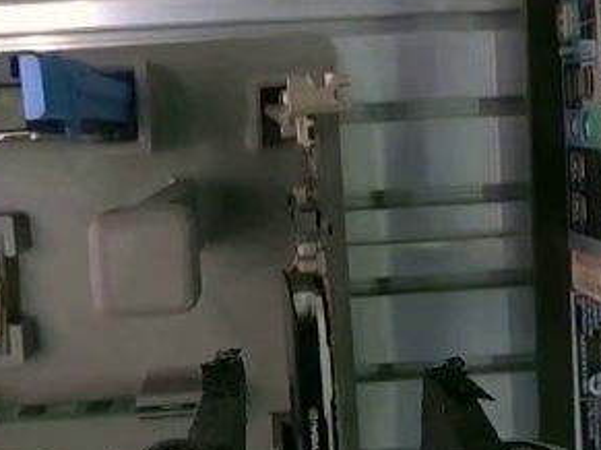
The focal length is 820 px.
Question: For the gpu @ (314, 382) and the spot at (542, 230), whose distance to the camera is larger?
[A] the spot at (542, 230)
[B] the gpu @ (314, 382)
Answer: [A]

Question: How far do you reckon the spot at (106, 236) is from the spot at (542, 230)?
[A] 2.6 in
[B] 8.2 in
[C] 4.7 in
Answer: [B]

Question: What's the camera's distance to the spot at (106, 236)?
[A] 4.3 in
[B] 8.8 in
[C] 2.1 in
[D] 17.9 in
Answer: [B]

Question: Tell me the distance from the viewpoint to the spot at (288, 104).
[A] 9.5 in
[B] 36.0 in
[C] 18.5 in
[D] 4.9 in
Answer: [A]

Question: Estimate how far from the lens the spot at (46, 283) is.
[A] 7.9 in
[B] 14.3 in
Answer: [B]

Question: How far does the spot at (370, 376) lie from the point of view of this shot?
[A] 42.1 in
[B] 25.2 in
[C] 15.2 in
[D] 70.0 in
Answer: [C]

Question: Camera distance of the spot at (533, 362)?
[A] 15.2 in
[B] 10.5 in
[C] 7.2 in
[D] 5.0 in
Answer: [A]

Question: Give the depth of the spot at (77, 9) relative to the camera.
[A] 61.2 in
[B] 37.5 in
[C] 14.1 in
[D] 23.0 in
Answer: [C]

